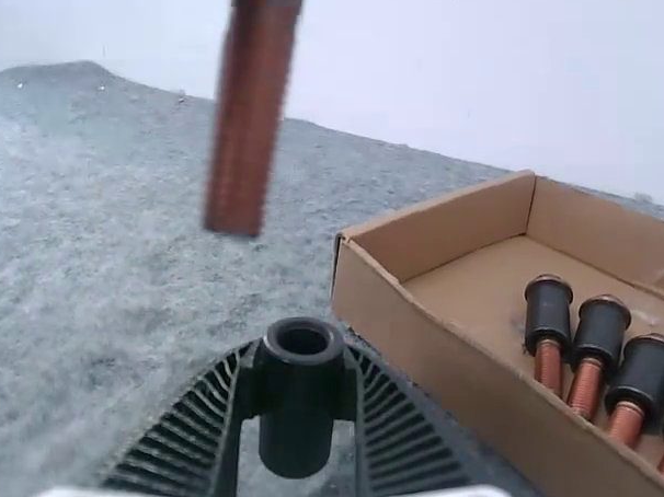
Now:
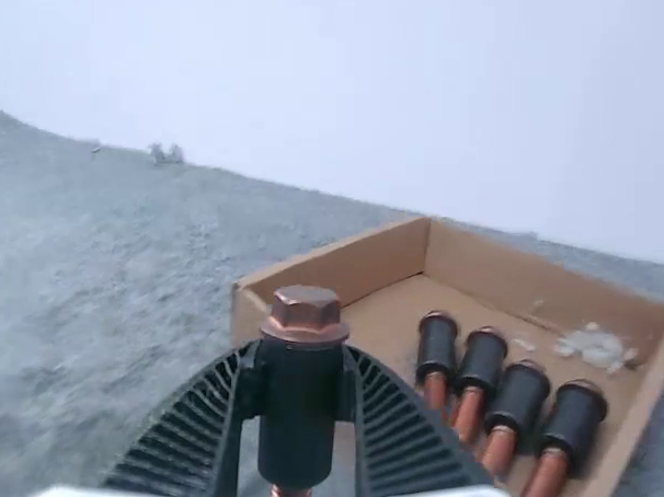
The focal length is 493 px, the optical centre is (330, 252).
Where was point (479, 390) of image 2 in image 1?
[598, 362]
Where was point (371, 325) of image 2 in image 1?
[472, 287]
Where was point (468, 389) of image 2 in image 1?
[586, 360]
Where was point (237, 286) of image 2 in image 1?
[341, 237]
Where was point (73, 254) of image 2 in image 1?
[169, 201]
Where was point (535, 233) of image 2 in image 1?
[648, 196]
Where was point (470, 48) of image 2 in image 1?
out of view
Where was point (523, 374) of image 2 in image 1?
[651, 348]
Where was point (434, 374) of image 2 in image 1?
[547, 342]
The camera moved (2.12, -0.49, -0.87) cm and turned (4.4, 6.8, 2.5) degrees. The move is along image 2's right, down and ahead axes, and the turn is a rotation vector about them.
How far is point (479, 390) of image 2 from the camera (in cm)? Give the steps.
Match in image 1: (598, 362)
Lens distortion: small
Without the rotation = (598, 362) rotated by (-4.4, -6.8, -2.5) degrees = (536, 385)
Shift in x = 536 − 479 = 57 px
Pixels from centre = 536 − 330 = 206 px
Depth = (focal length × move right − pixels from centre × move ahead) ÷ shift = (493 × 2.12 − 206 × (-0.87)) ÷ 57 = (1045.16 − (-179.22)) ÷ 57 = 1224.38 ÷ 57 = 21.5 cm
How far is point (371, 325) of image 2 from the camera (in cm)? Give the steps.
Match in image 1: (472, 287)
Lens distortion: small
Without the rotation = (472, 287) rotated by (-4.4, -6.8, -2.5) degrees = (413, 319)
Shift in x = 413 − 371 = 42 px
Pixels from centre = 413 − 330 = 83 px
Depth = (focal length × move right − pixels from centre × move ahead) ÷ shift = (493 × 2.12 − 83 × (-0.87)) ÷ 42 = (1045.16 − (-72.21)) ÷ 42 = 1117.37 ÷ 42 = 26.6 cm
